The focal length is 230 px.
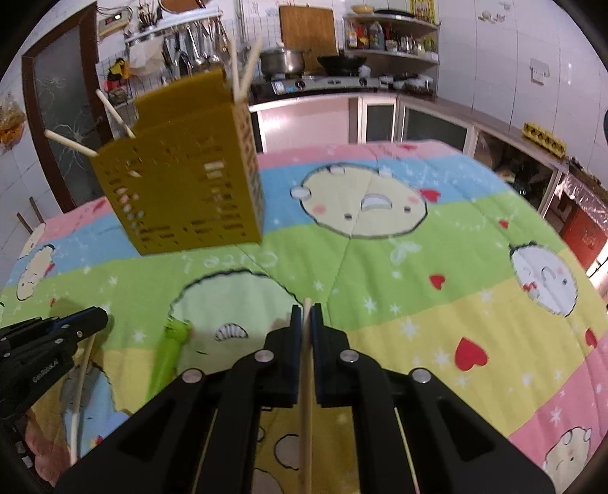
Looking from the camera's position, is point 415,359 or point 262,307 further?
point 262,307

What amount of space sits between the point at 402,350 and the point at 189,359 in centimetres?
14.5

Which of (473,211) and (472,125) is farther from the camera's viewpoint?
(472,125)

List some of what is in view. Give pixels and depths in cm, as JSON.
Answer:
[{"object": "colourful cartoon-print cloth", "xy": [418, 288], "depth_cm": 16.0}]

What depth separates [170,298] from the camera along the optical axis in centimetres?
17.4

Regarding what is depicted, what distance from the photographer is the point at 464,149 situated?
3.130ft

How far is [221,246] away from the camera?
0.721 ft

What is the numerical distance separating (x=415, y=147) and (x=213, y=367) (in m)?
0.420

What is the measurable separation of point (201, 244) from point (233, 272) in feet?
0.181

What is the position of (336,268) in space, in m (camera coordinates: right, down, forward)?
(0.025, 0.015, 0.186)

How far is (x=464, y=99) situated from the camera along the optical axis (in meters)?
1.166

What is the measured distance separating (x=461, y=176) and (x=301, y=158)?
0.782ft

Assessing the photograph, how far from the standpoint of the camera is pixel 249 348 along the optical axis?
0.473 ft

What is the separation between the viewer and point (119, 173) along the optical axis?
0.153 meters

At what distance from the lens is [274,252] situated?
207 millimetres

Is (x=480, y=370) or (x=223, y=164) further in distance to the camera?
(x=223, y=164)

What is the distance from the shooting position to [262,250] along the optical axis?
21.2 cm

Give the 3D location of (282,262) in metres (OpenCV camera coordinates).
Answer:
(-0.019, 0.011, 0.198)
